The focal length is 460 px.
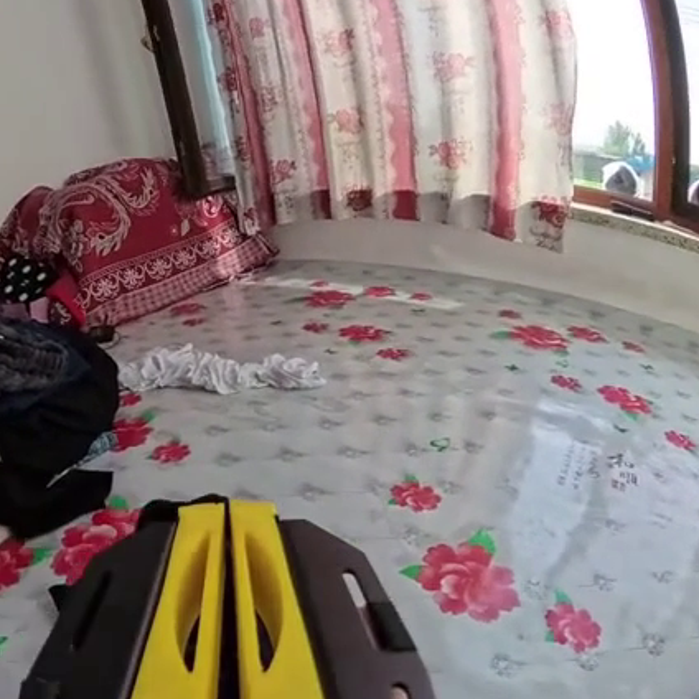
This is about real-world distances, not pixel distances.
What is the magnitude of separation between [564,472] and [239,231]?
1.721 m

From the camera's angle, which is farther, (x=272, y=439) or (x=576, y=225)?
(x=576, y=225)

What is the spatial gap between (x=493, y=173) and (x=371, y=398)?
1.035 metres

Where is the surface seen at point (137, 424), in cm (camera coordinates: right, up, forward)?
(-46.0, -14.8, 93.7)

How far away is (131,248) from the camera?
1671 mm

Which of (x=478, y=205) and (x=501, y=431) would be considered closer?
(x=501, y=431)

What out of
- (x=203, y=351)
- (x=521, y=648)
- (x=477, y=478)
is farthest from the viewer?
(x=203, y=351)

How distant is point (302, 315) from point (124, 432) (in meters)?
0.804

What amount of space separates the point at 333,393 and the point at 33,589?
2.413ft

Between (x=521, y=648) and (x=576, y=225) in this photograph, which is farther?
(x=576, y=225)

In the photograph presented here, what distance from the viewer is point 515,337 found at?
1.416 m

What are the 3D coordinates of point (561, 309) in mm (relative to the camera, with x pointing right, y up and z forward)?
(762, 183, 1680)

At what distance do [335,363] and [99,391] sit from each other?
1.915 feet

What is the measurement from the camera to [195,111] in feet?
5.916

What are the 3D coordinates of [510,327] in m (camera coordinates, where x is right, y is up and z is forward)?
(0.503, 0.090, 1.490)

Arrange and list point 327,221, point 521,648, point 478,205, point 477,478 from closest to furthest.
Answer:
point 521,648 < point 477,478 < point 478,205 < point 327,221

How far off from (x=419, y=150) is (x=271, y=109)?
0.640 metres

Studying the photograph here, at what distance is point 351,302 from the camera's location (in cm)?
169.3

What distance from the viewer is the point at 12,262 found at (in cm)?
153.6

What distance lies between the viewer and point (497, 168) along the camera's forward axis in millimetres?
1596

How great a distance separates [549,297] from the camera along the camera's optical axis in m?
1.736

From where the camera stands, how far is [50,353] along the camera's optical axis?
0.783m

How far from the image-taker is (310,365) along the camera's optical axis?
1.172 m
